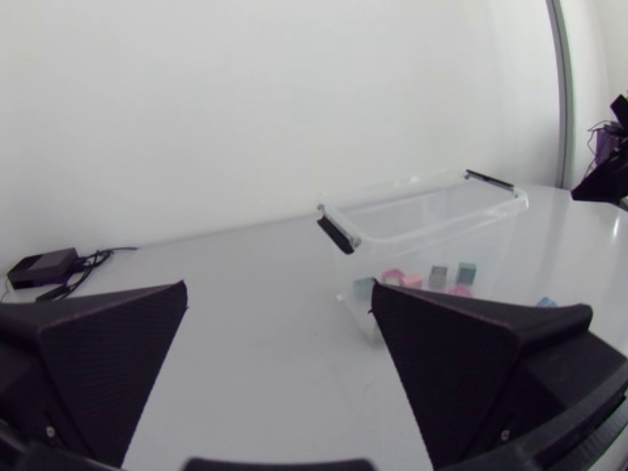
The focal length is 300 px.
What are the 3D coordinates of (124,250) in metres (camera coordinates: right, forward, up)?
(-0.544, 0.735, -0.053)

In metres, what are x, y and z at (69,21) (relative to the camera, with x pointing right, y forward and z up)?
(-0.633, 0.423, 0.566)

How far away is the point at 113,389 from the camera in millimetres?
59

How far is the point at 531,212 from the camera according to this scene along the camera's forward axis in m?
0.682

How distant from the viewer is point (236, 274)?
592 mm

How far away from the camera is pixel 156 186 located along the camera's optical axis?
69.3 cm

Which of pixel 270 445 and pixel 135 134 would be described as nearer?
pixel 270 445

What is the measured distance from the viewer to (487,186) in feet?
1.391

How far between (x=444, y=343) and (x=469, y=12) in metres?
1.124

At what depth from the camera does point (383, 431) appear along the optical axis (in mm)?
267

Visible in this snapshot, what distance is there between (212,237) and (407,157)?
0.617 meters

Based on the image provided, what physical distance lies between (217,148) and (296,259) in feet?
1.140

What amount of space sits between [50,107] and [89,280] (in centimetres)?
49.4

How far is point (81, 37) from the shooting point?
1.510 feet

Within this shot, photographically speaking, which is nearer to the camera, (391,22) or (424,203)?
(424,203)

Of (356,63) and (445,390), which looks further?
(356,63)

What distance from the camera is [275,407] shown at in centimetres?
31.0
